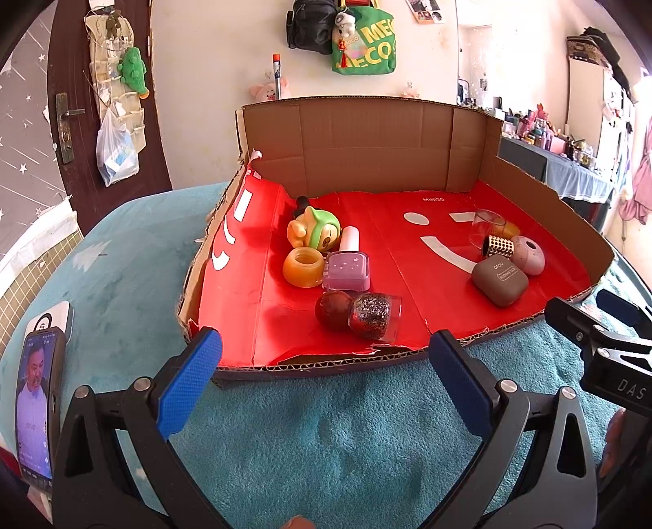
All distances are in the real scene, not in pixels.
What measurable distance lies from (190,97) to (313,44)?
2.247 feet

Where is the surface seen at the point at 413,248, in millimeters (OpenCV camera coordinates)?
(88, -12, 235)

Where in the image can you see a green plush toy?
(135, 71)

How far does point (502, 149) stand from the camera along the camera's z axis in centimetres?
97.6

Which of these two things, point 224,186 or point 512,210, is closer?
point 512,210

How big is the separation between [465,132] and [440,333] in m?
0.33

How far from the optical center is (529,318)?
0.375 ft

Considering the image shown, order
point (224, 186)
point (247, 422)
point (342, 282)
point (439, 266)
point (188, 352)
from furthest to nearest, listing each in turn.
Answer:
point (224, 186) → point (439, 266) → point (342, 282) → point (247, 422) → point (188, 352)

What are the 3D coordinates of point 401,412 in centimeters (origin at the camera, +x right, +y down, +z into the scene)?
(4.4, 8.8, 12.0)

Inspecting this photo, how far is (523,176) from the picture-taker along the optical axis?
0.782 ft

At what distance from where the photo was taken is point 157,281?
8.39 inches

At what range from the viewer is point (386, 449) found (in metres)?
0.10

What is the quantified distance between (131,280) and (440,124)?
431 millimetres

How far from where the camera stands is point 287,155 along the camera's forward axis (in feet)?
0.98

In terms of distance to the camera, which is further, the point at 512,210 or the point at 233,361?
the point at 512,210

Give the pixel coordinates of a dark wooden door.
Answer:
(73, 121)

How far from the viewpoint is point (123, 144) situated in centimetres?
64.4

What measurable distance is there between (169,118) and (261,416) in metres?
1.50

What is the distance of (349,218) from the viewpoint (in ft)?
0.92

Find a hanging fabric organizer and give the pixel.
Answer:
(116,81)
